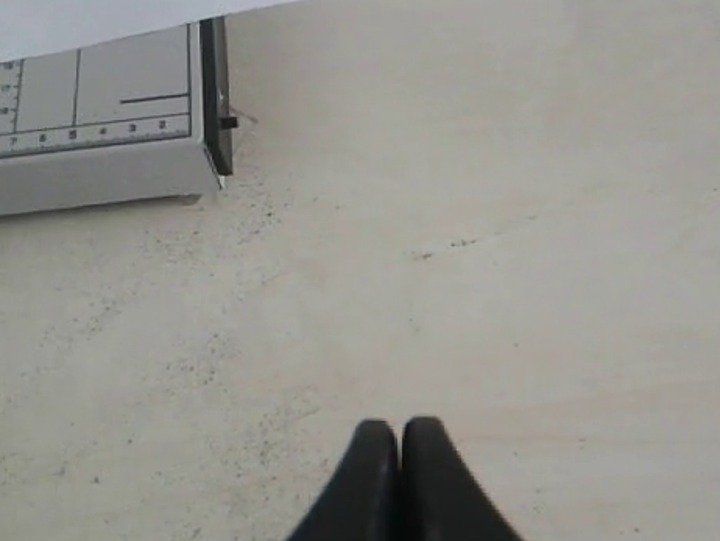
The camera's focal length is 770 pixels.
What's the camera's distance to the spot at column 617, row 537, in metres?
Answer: Approximately 0.23 m.
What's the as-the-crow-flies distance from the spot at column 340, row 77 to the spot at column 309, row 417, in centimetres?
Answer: Approximately 14 cm.
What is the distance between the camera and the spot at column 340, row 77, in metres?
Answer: Approximately 0.32 m.
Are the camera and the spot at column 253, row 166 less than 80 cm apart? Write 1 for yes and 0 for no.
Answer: 1
